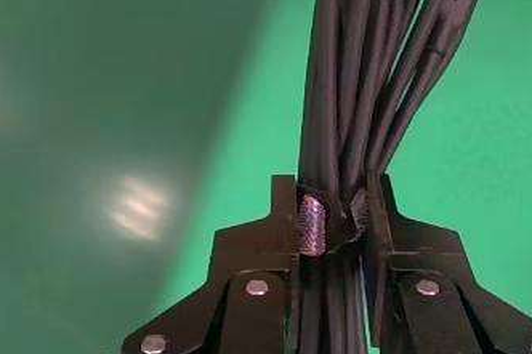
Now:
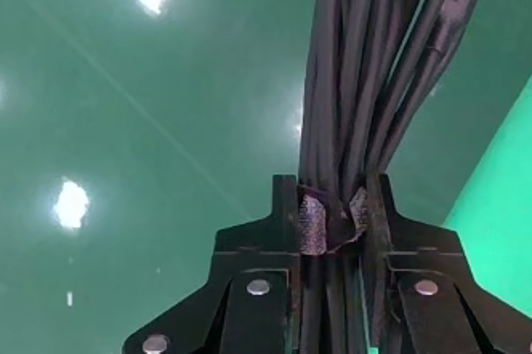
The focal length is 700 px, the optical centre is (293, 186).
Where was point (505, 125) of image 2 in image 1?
[204, 184]
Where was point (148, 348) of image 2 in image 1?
on the gripper
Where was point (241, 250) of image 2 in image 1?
on the gripper
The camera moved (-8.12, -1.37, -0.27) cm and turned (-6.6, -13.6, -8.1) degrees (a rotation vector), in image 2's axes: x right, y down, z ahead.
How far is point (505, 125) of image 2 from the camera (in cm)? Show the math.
Match in image 1: (204, 184)
Lens distortion: small
Without the rotation = (204, 184) rotated by (6.6, 13.6, 8.1) degrees = (377, 102)
Shift in x = 377 - 505 = -128 px
Pixels from centre = 377 - 293 = 84 px
Depth = (focal length × move right - pixels from centre × move ahead) / shift = (700 × (-8.12) - 84 × (-0.27)) / (-128) = (-5684 - (-22.68)) / (-128) = -5661.32 / (-128) = 44.2 cm
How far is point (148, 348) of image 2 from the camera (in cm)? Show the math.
Match in image 1: it moves with the camera, so can't triangulate
Depth ≈ 10.7 cm
